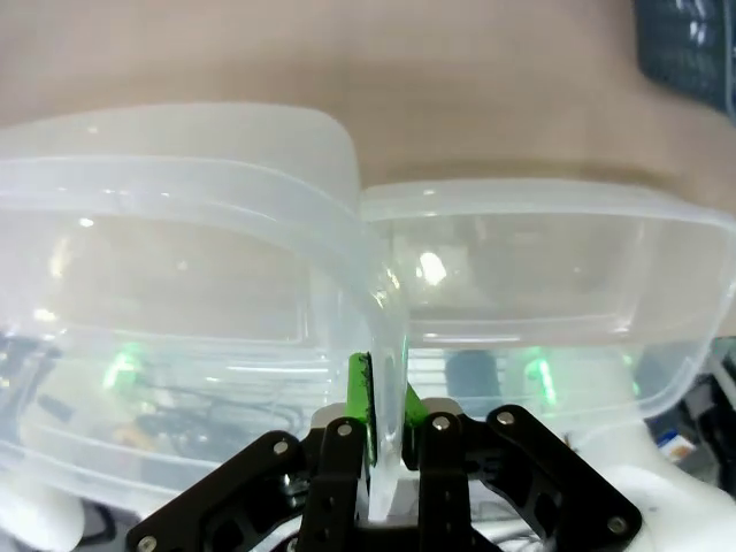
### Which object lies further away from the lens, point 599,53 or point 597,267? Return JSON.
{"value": "point 597,267"}

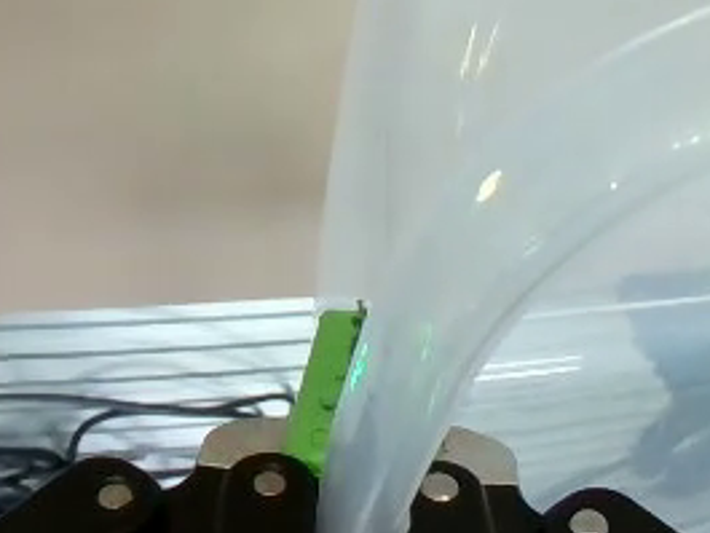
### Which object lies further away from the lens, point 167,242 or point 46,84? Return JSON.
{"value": "point 167,242"}

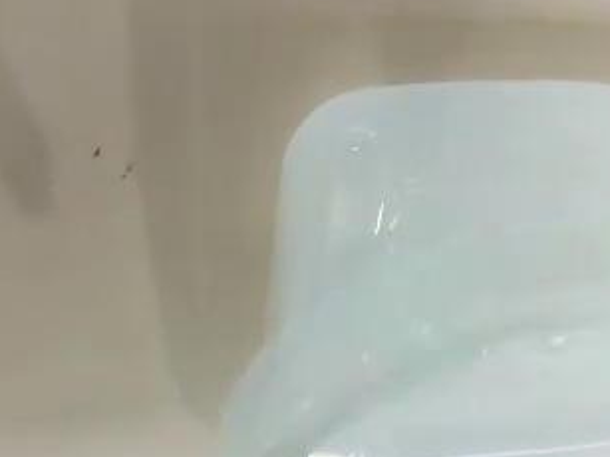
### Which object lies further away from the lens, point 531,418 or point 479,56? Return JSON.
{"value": "point 531,418"}

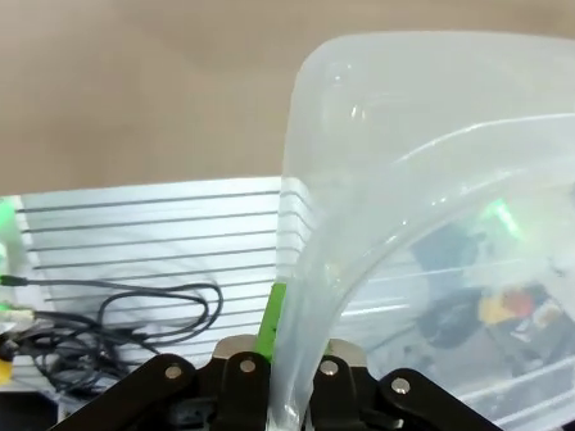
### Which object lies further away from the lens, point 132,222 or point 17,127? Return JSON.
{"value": "point 132,222"}

